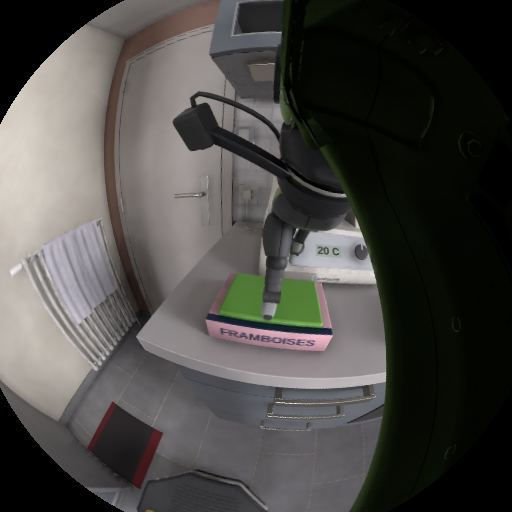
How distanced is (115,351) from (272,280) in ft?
5.032

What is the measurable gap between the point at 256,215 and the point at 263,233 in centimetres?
59.6

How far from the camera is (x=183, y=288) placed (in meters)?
0.329

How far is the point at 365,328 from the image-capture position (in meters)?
0.240

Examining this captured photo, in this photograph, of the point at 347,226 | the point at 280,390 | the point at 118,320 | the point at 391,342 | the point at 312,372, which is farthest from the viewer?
the point at 118,320

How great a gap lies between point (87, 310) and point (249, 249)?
3.086 feet

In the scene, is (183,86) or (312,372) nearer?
(312,372)

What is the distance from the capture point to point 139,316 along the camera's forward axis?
1.259 metres

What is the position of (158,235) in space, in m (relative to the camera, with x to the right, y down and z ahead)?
(-0.551, -0.116, 0.870)

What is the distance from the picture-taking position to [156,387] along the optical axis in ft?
2.494

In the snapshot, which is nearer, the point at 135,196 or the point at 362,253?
the point at 362,253

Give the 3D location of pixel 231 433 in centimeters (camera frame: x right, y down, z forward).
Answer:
(-13.3, 96.2, 57.9)

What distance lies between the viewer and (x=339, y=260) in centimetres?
34.6

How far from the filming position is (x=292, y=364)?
7.65 inches

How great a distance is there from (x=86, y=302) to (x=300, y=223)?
3.500 ft

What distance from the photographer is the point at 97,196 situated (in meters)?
0.745

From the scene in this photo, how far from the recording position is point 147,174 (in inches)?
28.20

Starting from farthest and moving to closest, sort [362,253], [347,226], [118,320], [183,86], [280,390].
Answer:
[118,320] > [183,86] > [347,226] > [362,253] > [280,390]

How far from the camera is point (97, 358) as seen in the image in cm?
64.7

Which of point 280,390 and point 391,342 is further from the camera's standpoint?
point 280,390

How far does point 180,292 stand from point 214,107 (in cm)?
74.4

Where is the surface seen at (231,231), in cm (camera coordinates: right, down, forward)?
(-9.2, -9.2, 64.2)

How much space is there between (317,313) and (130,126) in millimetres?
1182
